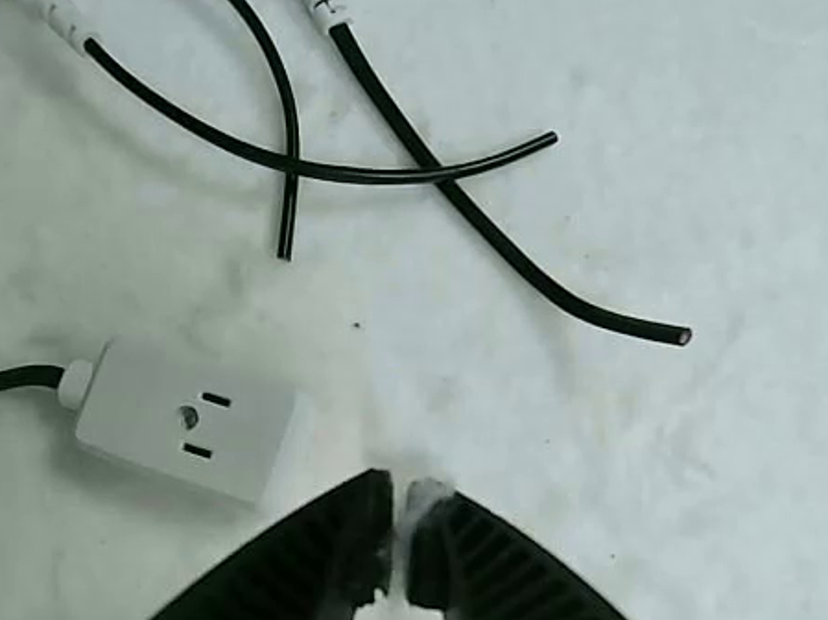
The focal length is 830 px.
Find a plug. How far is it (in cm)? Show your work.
Position in the image: (203, 425)
Endpoints: (64, 384), (286, 447)
Size in pixels = sqrt((286 - 64)**2 + (447 - 384)**2) = 231 px
Real size ~ 5.3 cm
Distance from the camera = focal length * real size / size in pixels = 830 * 5.3 / 231 = 19.0 cm
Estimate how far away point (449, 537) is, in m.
0.12
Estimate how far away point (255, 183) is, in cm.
21.3
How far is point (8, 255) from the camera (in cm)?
20.7
